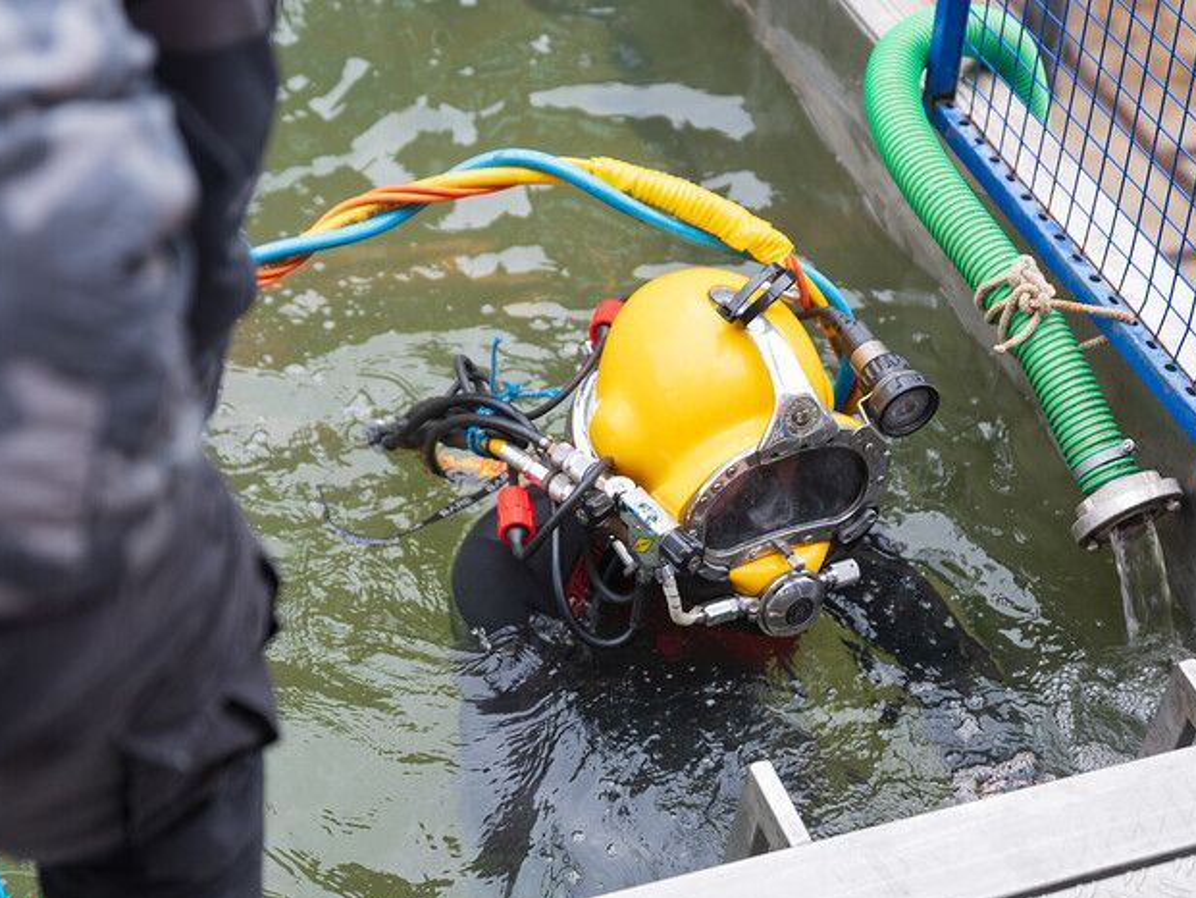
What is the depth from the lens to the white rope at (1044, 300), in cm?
311.9
